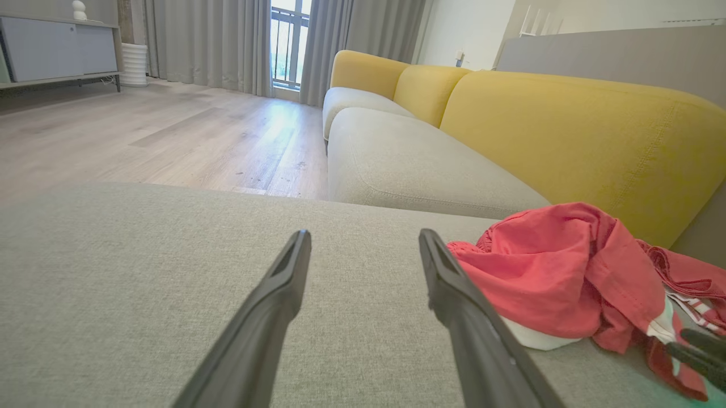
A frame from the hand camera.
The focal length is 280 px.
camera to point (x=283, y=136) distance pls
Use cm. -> Close to 196.5cm.
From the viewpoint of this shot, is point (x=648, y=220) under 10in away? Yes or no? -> no
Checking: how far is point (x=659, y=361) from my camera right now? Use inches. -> Point (x=659, y=361) sits about 8.6in away.
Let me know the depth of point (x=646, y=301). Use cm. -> Roughly 22.0cm from the viewpoint.
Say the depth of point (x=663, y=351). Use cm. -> It's roughly 21.7cm from the lens.
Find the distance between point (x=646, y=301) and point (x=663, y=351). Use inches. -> I'd say 1.8in.
